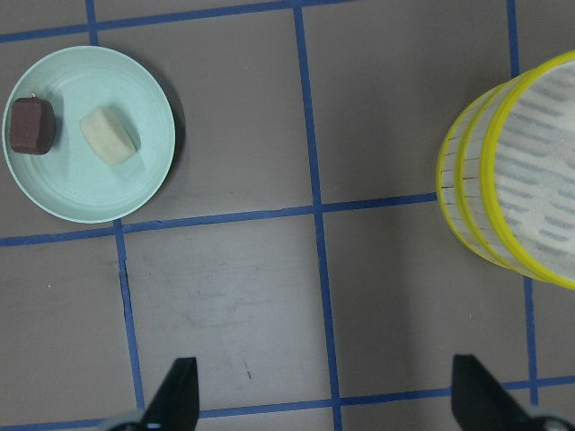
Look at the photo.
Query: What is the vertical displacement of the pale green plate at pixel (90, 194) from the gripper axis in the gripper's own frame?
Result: up by 4.9 centimetres
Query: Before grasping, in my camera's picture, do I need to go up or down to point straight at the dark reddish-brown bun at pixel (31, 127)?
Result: up
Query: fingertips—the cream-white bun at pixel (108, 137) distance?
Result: about 38.9 centimetres
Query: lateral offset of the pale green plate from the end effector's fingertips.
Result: left by 25.1 centimetres
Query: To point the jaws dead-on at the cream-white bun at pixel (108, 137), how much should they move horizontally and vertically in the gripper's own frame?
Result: left by 21.1 centimetres, then up by 11.2 centimetres
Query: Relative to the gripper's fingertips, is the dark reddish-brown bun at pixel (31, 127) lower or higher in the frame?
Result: higher
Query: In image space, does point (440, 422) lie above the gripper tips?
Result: no
